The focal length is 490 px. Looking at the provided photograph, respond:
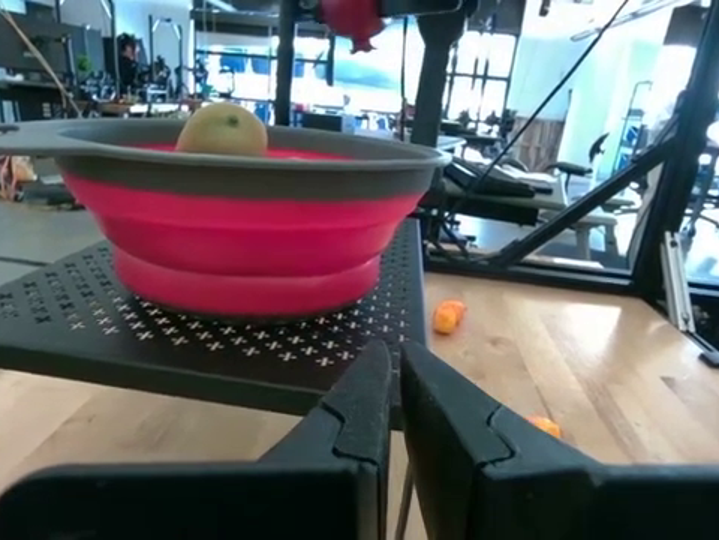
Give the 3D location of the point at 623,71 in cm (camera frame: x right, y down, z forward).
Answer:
(229.0, -171.9, 424.8)

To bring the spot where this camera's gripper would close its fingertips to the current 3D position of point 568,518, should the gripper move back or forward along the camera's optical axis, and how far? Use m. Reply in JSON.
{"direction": "back", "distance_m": 0.069}

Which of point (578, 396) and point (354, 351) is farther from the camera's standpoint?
point (578, 396)

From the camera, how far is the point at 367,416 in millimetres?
70

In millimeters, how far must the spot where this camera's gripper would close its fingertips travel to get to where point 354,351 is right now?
105

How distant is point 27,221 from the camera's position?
3.995 meters

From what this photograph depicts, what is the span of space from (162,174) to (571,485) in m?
0.160

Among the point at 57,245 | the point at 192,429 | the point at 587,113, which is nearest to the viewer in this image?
the point at 192,429

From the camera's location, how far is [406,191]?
8.06 inches

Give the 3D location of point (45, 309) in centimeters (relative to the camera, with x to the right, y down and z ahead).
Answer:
(-14.6, 1.9, 22.1)

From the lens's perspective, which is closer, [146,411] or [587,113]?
[146,411]

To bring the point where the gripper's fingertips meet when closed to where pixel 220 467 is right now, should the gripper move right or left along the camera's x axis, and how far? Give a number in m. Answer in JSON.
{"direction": "left", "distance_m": 0.018}

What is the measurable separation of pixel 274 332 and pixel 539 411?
0.299 meters

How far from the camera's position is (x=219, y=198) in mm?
171

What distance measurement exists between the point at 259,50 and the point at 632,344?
467.1 cm

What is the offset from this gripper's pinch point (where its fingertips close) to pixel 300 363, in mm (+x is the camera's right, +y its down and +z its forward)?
(-32, 18, 90)

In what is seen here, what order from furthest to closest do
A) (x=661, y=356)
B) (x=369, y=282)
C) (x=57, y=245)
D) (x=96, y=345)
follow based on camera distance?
1. (x=57, y=245)
2. (x=661, y=356)
3. (x=369, y=282)
4. (x=96, y=345)

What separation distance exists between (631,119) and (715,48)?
166.96 inches

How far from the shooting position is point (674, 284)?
69.6 centimetres

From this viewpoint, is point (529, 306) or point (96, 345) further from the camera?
point (529, 306)

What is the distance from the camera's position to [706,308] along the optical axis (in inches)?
29.82

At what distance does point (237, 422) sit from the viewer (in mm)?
377

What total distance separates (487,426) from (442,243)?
31.44 inches

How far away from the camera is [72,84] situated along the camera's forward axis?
4.513m

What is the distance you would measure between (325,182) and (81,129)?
0.164 metres

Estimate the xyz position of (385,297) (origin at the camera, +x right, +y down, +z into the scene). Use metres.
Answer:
(0.015, 0.016, 0.275)

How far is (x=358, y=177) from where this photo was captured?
18.0 cm
